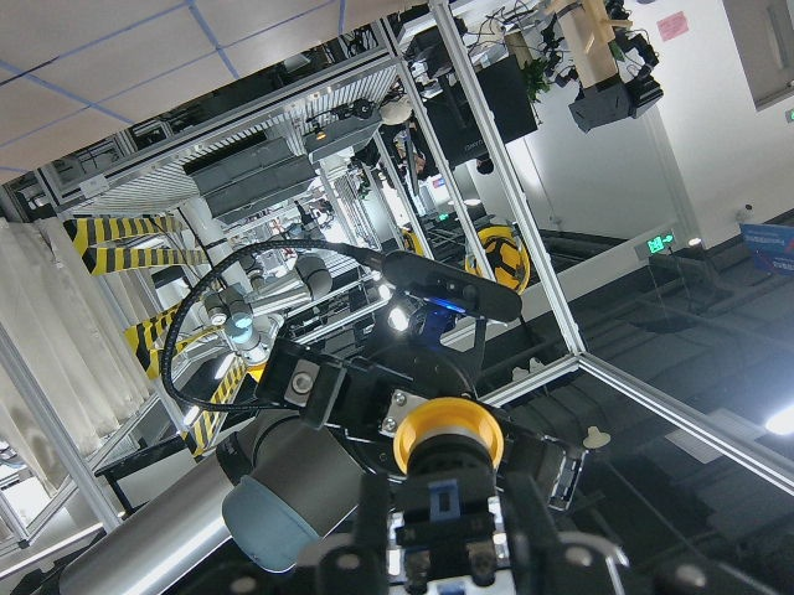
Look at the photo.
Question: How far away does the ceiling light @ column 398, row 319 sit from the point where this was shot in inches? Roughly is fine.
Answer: Roughly 13 inches.

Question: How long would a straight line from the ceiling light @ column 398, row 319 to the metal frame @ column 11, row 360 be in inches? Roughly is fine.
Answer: Estimated: 50 inches.

